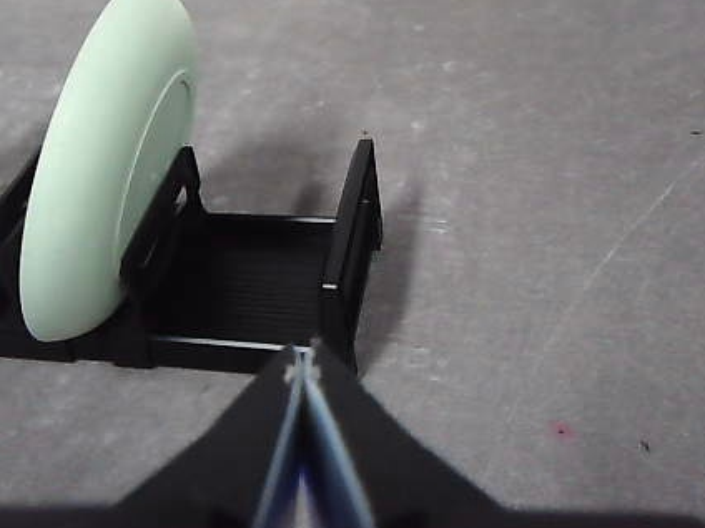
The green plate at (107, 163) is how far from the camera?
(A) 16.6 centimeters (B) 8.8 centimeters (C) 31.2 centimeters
(C)
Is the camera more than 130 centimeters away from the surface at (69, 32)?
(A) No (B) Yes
(A)
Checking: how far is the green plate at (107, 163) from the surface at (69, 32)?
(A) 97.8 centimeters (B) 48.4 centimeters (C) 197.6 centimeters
(B)
